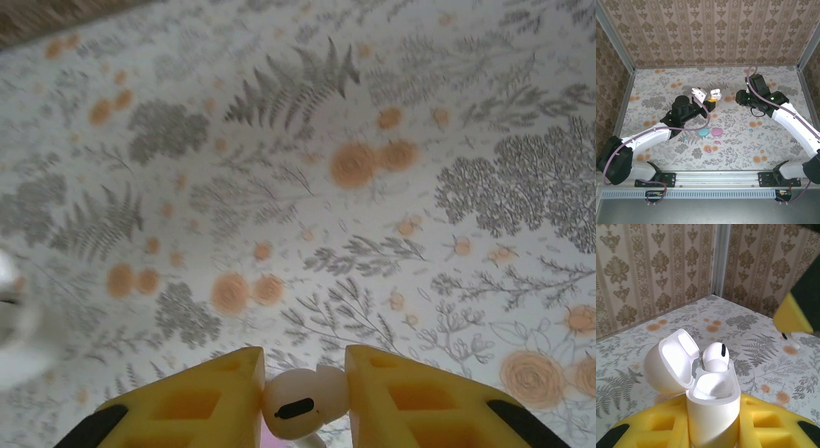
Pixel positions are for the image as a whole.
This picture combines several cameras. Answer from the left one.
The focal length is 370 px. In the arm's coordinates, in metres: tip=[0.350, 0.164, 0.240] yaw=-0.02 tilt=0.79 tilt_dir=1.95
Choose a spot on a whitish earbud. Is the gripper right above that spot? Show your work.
Whitish earbud: at (296, 407)
Where the gripper would land: (305, 362)
Gap right in the picture ≈ 0.001 m
Gap up in the picture ≈ -0.009 m
Picture right, in the arm's axes = (cos(yaw), sin(yaw)) = (cos(-0.02), sin(-0.02)) = (1.000, -0.020)
Picture up, in the arm's axes = (-sin(yaw), cos(yaw)) = (0.020, 1.000)
Move = gap right × picture right + gap up × picture up = 0.001 × (1.000, -0.020) + (-0.009) × (0.020, 1.000) = (0.001, -0.009) m
New position = tip + move = (0.350, 0.164) + (0.001, -0.009) = (0.351, 0.155) m
Distance to move = √(0.001² + (-0.009)²) = 0.009 m
Lined up (within 0.02 m)? 0.009 < 0.02, so yes
